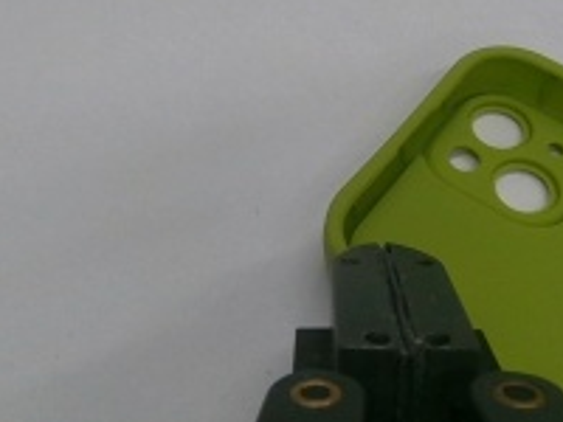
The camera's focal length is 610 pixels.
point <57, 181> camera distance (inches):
5.5
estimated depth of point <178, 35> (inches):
6.6
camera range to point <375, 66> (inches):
6.3
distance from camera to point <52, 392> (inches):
4.4
